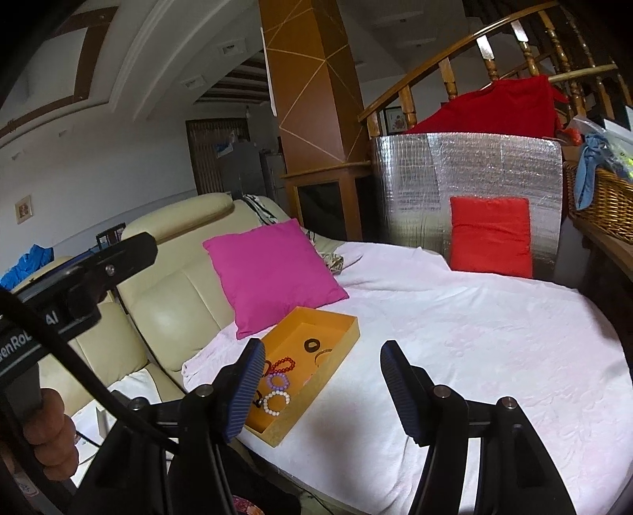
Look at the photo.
**how about the point at (302, 328), is it farther than 310 millimetres from the camera
Answer yes or no.**
Yes

**Give the depth of the point at (145, 245) relative to the camera. I need it in mm. Reply in plain English.**
101 millimetres or so.

**Estimate the real-world distance between the point at (298, 425) and the point at (302, 328). I need it in mm. Reply in plain English.**
Straight line: 316 millimetres.

